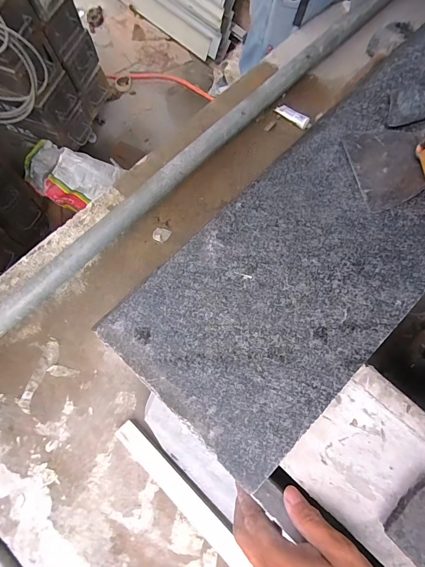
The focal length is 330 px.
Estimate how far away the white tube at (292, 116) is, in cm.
84.9
